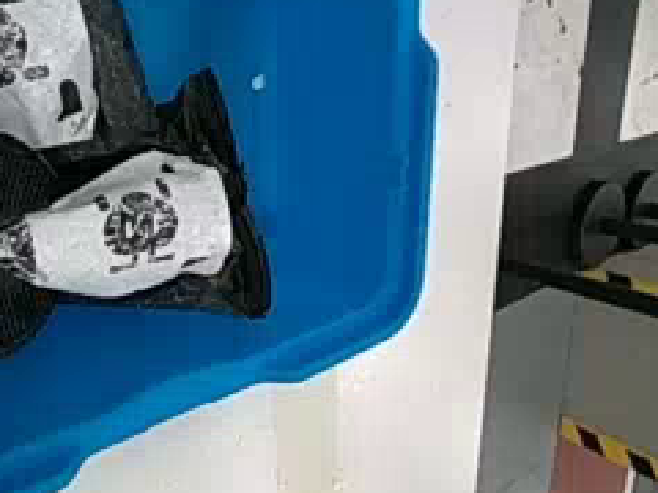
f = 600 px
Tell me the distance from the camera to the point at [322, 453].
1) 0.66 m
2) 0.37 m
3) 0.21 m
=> 2
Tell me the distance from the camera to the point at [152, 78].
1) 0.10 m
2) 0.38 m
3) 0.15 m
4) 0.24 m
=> 4
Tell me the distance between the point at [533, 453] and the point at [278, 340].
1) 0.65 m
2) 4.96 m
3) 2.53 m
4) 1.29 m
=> 3
